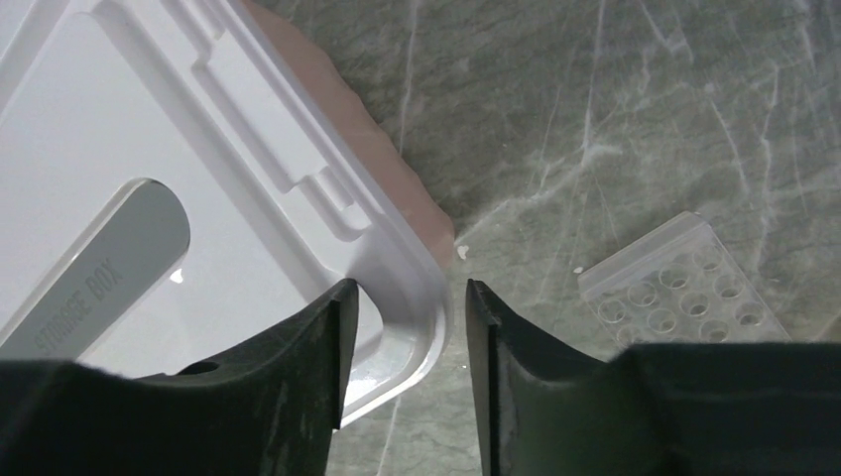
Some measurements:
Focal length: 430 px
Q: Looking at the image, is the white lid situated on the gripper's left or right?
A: left
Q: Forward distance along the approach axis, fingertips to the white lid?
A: 5.2 cm
